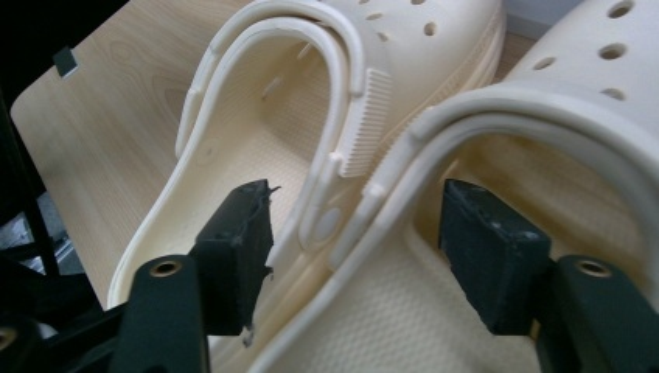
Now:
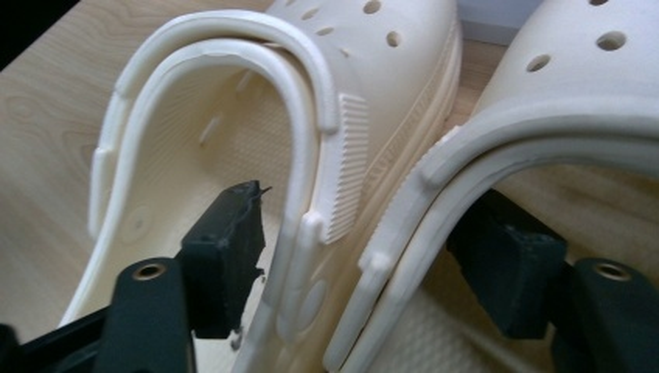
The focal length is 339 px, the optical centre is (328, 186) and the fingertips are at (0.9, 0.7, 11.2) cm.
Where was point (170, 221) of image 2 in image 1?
[231, 154]
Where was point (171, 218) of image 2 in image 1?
[232, 152]
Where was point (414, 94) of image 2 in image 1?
[439, 77]
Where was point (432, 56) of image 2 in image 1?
[464, 47]
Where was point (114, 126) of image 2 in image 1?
[204, 73]
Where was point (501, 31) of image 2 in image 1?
[540, 28]
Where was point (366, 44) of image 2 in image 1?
[405, 31]
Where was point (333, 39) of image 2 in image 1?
[378, 24]
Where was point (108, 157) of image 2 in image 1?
[196, 96]
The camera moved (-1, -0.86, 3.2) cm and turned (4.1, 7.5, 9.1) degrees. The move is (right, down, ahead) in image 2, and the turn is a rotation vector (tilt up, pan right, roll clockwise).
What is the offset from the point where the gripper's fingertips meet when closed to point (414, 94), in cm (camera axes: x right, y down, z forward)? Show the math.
Match in image 1: (439, 77)
Lens distortion: small
Without the rotation = (439, 77) rotated by (-4.1, -7.5, -9.1) degrees = (374, 94)
Shift in x = 374 - 414 = -40 px
Pixels from centre = 374 - 328 = 46 px
Depth = (focal length × move right - pixels from centre × move ahead) / shift = (339 × (-1) - 46 × 3.2) / (-40) = (-339 - 147.2) / (-40) = -486.2 / (-40) = 12.2 cm
Right of the camera = (x - centre x) × depth / focal length = (414 - 328) × 12.2 / 339 = 3.1 cm
Down from the camera = (y - centre y) × depth / focal length = (94 - 186) × 12.2 / 339 = -3.3 cm
Offset = (right, down, depth) - fingertips = (3.1, -3.3, 12.2) - (0.9, 0.7, 11.2) = (2.2, -4.0, 1.0) cm
Would closing now pinch that exact spot? no
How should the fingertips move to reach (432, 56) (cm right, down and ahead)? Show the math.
Match in image 1: (464, 47)
Lens distortion: small
Without the rotation = (464, 47) rotated by (-4.1, -7.5, -9.1) degrees = (392, 64)
Shift in x = 392 - 432 = -40 px
Pixels from centre = 392 - 328 = 64 px
Depth = (focal length × move right - pixels from centre × move ahead) / shift = (339 × (-1) - 64 × 3.2) / (-40) = (-339 - 204.8) / (-40) = -543.8 / (-40) = 13.6 cm
Right of the camera = (x - centre x) × depth / focal length = (432 - 328) × 13.6 / 339 = 4.2 cm
Down from the camera = (y - centre y) × depth / focal length = (56 - 186) × 13.6 / 339 = -5.2 cm
Offset = (right, down, depth) - fingertips = (4.2, -5.2, 13.6) - (0.9, 0.7, 11.2) = (3.3, -5.9, 2.4) cm
Would closing now pinch that exact spot? no
